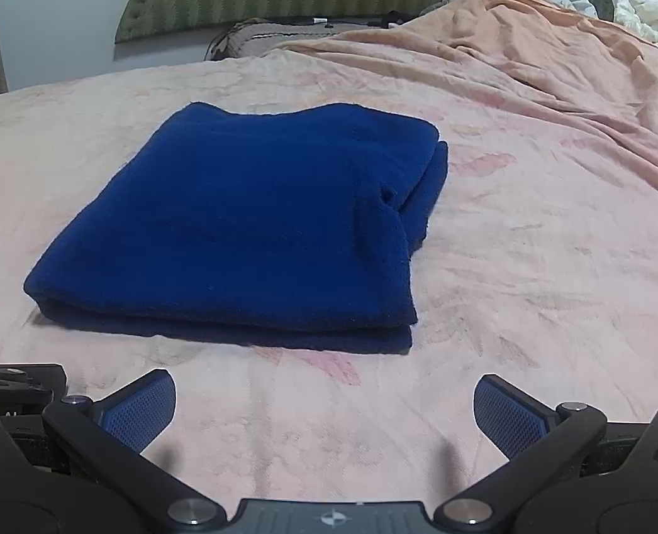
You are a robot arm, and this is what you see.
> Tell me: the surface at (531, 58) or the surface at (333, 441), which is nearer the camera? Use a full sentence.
Measured from the camera, the closer of the surface at (531, 58) and the surface at (333, 441) is the surface at (333, 441).
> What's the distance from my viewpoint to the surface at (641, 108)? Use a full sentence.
The surface at (641, 108) lies at roughly 461 millimetres from the camera.
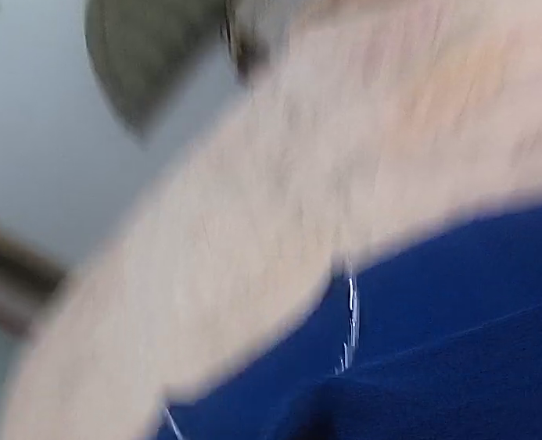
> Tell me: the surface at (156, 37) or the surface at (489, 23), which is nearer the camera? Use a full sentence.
Measured from the camera, the closer of the surface at (156, 37) and the surface at (489, 23) is the surface at (489, 23).
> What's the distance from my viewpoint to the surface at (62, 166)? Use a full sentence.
The surface at (62, 166) lies at roughly 1516 millimetres from the camera.
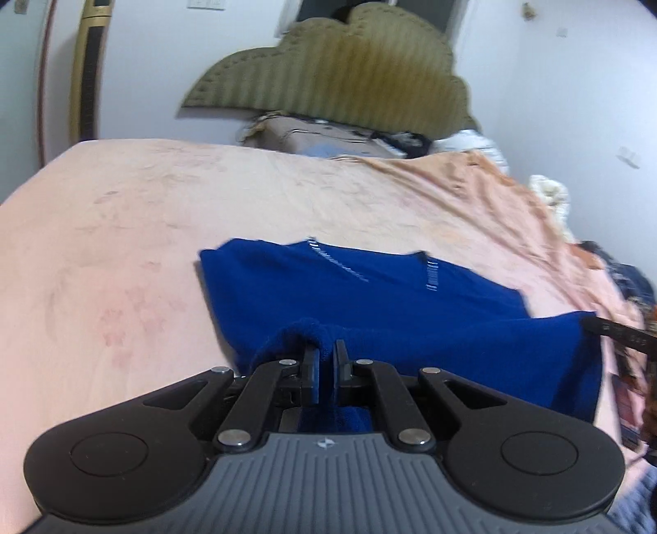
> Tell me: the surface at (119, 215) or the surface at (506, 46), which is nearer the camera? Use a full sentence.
Measured from the camera, the closer of the surface at (119, 215) and the surface at (506, 46) is the surface at (119, 215).
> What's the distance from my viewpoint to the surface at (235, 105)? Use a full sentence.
The surface at (235, 105) lies at roughly 1227 millimetres from the camera.
